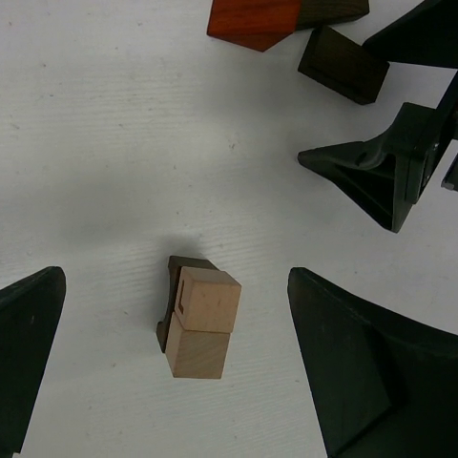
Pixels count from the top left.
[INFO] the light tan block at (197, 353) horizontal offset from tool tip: 1 cm to the right.
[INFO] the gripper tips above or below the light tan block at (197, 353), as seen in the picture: Above.
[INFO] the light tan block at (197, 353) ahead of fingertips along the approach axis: 1 cm.
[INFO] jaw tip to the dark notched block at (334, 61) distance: 20 cm.
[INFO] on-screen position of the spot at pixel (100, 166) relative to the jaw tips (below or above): Above.
